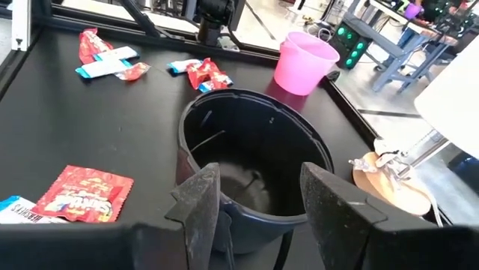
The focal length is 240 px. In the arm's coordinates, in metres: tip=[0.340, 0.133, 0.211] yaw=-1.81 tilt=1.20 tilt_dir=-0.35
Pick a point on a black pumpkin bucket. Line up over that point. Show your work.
Black pumpkin bucket: at (254, 162)
Spot straight below the gripper: below the image
Gap right in the image ≈ 0.067 m
Gap up in the image ≈ 0.179 m
Image right, in the arm's axes = (cos(yaw), sin(yaw)) = (cos(-1.81), sin(-1.81)) = (-0.237, -0.972)
Image up, in the arm's axes = (-sin(yaw), cos(yaw)) = (0.972, -0.237)
Move = gap right × image right + gap up × image up = 0.067 × (-0.237, -0.972) + 0.179 × (0.972, -0.237) = (0.158, -0.108) m
Target = tip + move = (0.340, 0.133) + (0.158, -0.108) = (0.498, 0.025) m
Distance to move = √(0.158² + (-0.108)²) = 0.191 m
Lined up before the move (within 0.02 m)? 0.191 ≥ 0.02, so no
